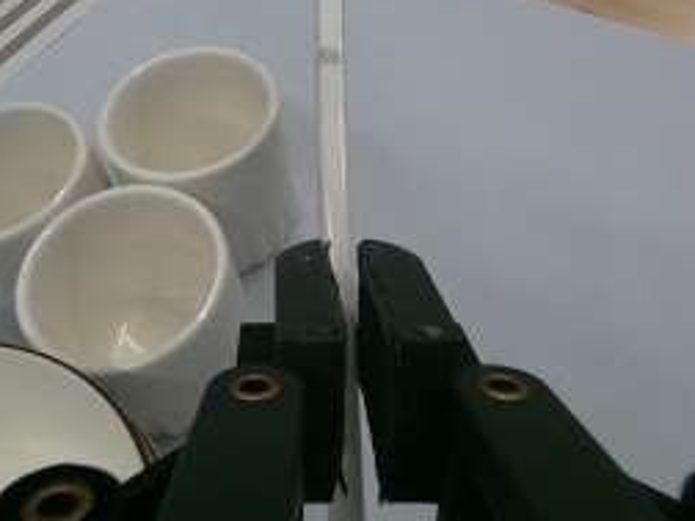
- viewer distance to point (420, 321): 0.080 m
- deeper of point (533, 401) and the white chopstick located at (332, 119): the white chopstick located at (332, 119)
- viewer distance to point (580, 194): 0.263 m
